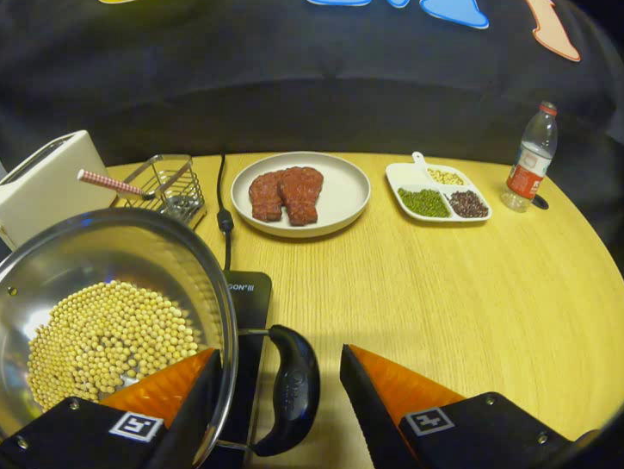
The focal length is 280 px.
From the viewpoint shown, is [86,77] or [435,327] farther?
[86,77]

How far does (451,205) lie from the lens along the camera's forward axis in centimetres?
39.1

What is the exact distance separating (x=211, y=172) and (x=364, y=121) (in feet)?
1.020

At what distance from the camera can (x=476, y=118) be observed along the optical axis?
0.450 metres

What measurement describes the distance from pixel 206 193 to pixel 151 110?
0.248 meters

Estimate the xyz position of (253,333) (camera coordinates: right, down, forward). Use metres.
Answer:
(-0.042, 0.084, 0.191)

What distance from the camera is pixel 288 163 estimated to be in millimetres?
471

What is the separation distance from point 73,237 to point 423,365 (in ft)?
1.199

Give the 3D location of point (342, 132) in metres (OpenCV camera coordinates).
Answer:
(0.063, -0.222, 0.499)

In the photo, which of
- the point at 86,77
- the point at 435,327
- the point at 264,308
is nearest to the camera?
the point at 264,308

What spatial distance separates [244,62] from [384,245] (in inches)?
15.97

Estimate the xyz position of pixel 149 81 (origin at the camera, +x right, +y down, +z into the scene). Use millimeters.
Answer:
(-295, -336, 380)

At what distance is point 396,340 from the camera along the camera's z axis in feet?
0.818

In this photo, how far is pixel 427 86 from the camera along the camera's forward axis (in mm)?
414

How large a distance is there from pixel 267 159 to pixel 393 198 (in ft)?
0.737

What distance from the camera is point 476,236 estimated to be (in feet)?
1.169

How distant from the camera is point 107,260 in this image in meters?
0.208

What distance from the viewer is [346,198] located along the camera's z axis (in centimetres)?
41.4

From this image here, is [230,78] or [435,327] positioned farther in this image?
[230,78]

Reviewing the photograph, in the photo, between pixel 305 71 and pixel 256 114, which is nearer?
pixel 305 71

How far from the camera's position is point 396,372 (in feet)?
0.370

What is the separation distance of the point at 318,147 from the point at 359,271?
32.4cm

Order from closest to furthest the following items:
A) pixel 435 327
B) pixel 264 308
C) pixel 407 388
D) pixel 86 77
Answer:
pixel 407 388, pixel 264 308, pixel 435 327, pixel 86 77
